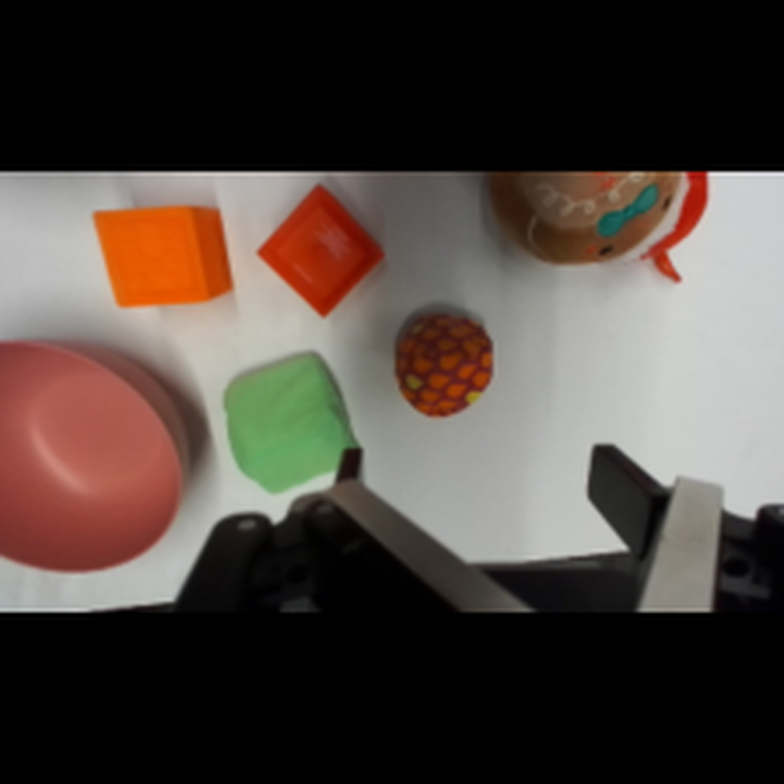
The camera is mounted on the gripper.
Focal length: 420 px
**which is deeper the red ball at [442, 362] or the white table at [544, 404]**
The white table is the more distant one.

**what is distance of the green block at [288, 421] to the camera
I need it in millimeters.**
Roughly 301 millimeters from the viewpoint.

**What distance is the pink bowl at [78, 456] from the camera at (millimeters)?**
Looks like 339 millimeters.

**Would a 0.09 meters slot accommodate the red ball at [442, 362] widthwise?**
Yes.

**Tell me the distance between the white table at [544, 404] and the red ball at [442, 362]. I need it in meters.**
It's about 0.121 meters.

